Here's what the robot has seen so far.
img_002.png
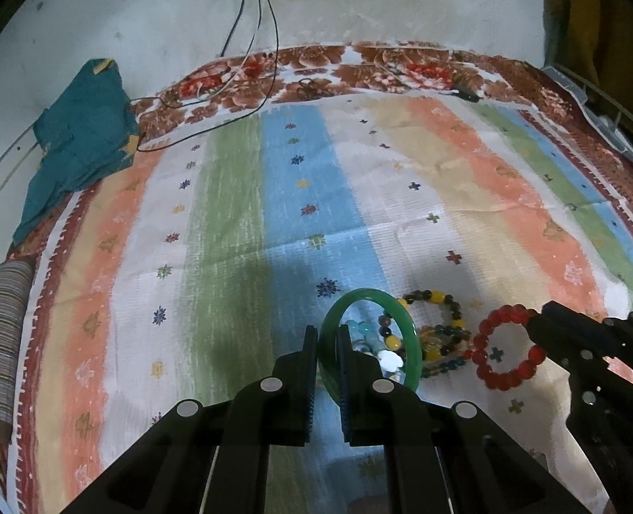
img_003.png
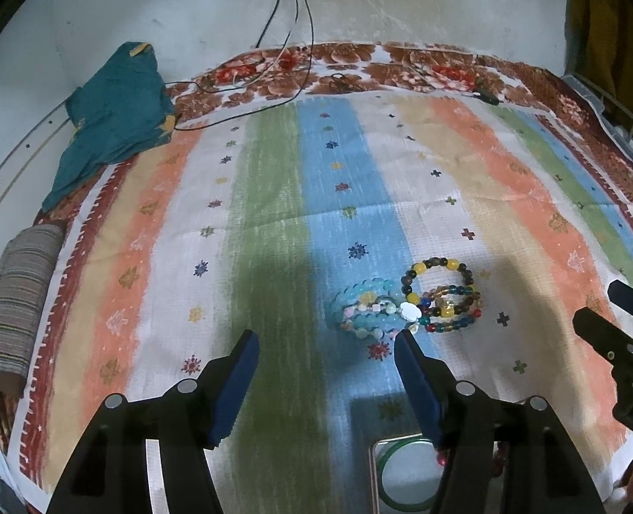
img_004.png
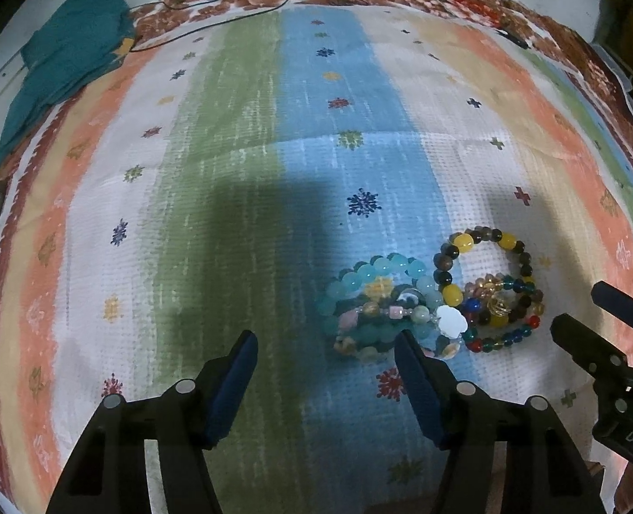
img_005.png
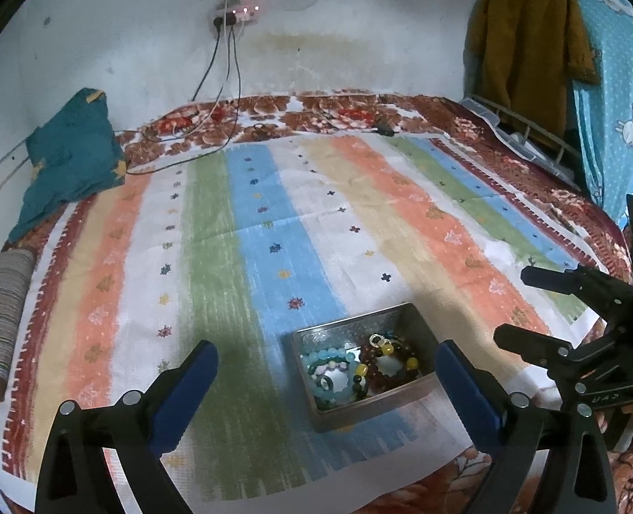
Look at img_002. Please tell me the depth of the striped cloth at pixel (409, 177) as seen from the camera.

It's 35.3 cm away.

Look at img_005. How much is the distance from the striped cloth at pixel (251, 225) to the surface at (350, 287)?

Just about 21.8 cm.

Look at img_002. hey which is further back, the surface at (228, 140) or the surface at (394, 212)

the surface at (228, 140)

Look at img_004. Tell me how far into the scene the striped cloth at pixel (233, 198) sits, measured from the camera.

It's 18.2 cm away.

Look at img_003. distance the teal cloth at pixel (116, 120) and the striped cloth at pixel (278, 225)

Looks like 64.5 cm.

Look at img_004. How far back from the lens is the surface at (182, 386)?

I'd estimate 7.3 cm.

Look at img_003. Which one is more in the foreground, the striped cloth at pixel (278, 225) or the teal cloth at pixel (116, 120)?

Looks like the striped cloth.

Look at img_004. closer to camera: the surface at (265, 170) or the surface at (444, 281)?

The surface at (444, 281) is closer.

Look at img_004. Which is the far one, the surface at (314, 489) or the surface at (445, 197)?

The surface at (445, 197) is further.

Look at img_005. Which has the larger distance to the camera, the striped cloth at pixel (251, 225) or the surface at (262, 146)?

I think the surface at (262, 146).

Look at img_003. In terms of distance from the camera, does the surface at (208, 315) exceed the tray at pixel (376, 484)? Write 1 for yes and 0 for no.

1

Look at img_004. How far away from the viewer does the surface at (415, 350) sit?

Somewhere near 9.6 cm.

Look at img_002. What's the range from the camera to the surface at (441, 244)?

Around 28.1 cm.

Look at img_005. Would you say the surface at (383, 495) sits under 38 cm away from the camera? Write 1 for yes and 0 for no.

1

